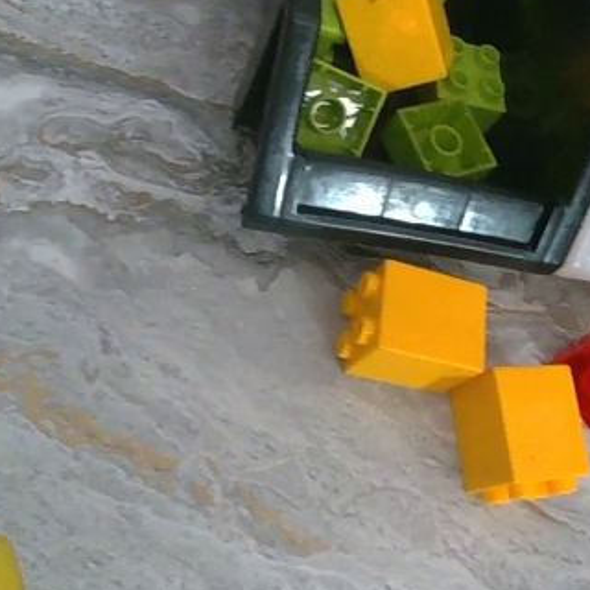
Input: Please work out how wide the yellow-orange lego at [417, 321] is.
A) 2.0 inches
B) 19.8 inches
C) 4.2 inches
D) 9.1 inches
Output: A)
Input: From the camera's point of view, is the yellow-orange lego at [417, 321] or the green lego at [437, 137] farther away?
A) the yellow-orange lego
B) the green lego
Output: B)
Input: How far is the yellow-orange lego at [417, 321] to the green lego at [437, 137]?
A) 1.5 inches
B) 2.2 inches
C) 3.4 inches
D) 5.2 inches
Output: C)
